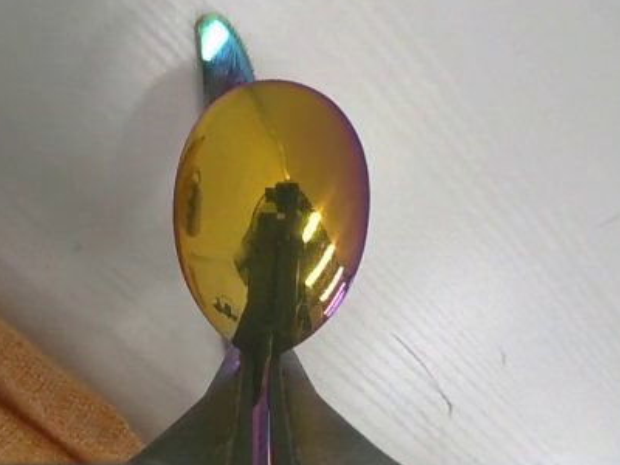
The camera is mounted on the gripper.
The spot at pixel 290,434 sits 88 millimeters from the camera.
Looking at the spot at pixel 76,239 and the spot at pixel 510,180, what sits nearer the lens is the spot at pixel 76,239.
The vector from the spot at pixel 468,234 to the spot at pixel 76,239 has a length of 126 millimeters.
The estimated depth of the spot at pixel 468,234 from the camera is 208 millimeters.
The distance between the lens and the spot at pixel 86,112 is 158 millimeters.
